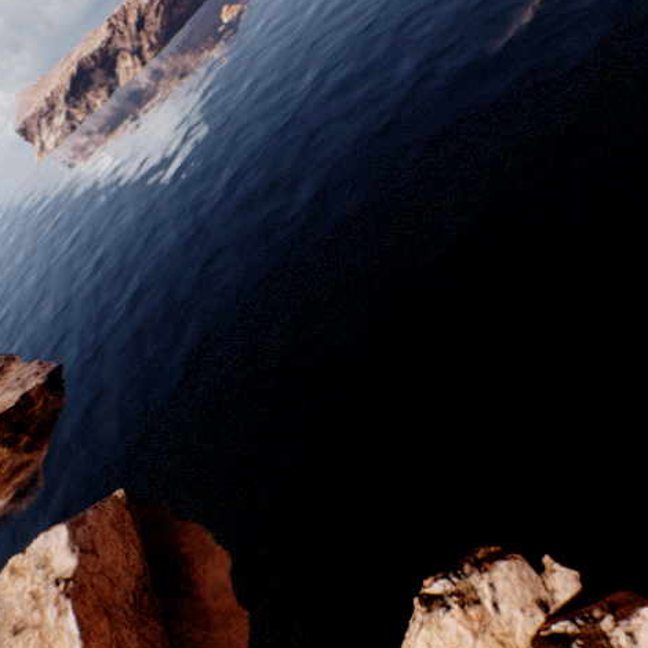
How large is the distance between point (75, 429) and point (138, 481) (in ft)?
50.9

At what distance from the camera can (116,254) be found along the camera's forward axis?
70.9 meters

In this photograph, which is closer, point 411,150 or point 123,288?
point 411,150

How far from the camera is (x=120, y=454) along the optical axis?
42.1 metres

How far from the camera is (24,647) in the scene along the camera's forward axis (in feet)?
84.0

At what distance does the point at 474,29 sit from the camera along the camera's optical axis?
47003mm

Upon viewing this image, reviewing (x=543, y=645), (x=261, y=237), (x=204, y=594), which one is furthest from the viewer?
(x=261, y=237)

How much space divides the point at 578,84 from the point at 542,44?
8353 millimetres

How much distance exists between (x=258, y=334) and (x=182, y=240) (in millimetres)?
26511

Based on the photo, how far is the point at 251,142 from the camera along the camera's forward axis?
212ft

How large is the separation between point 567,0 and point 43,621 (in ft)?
207

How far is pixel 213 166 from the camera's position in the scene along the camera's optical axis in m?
68.3

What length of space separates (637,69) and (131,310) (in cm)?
5652

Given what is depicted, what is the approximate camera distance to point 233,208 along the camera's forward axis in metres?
56.4

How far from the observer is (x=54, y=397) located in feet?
184

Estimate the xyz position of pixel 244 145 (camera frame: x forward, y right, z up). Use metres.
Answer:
(65.69, -11.59, 26.46)

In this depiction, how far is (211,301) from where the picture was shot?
156 feet

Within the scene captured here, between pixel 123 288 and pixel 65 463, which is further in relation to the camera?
pixel 123 288

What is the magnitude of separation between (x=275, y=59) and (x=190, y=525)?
77.5 meters

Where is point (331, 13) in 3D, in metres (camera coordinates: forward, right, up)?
(75.84, 1.42, 53.72)

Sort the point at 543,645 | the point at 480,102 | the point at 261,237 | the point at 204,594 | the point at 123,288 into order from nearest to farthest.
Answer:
the point at 543,645, the point at 204,594, the point at 480,102, the point at 261,237, the point at 123,288

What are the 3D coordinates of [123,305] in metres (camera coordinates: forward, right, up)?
(59.29, -26.19, 2.53)

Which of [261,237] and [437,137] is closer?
[437,137]
